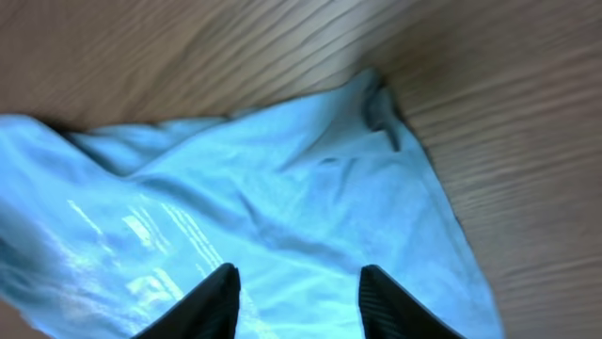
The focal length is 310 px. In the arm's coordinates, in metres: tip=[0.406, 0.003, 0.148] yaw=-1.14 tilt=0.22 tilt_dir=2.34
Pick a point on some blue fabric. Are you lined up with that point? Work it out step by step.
Blue fabric: pixel (292, 191)
Where the gripper would land: (342, 119)
Error right in the picture ≈ -0.040 m
Error up in the picture ≈ -0.072 m
Picture right, in the arm's axes = (cos(yaw), sin(yaw)) = (cos(-1.14), sin(-1.14)) = (0.418, -0.909)
Picture up, in the arm's axes = (-sin(yaw), cos(yaw)) = (0.909, 0.418)
Move = error right × picture right + error up × picture up = -0.040 × (0.418, -0.909) + (-0.072) × (0.909, 0.418) = (-0.082, 0.006) m
New position = tip + move = (0.406, 0.003) + (-0.082, 0.006) = (0.324, 0.009) m
Length of the move = √((-0.082)² + 0.006²) = 0.082 m
Lined up (within 0.02 m)? 0.082 ≥ 0.02, so no
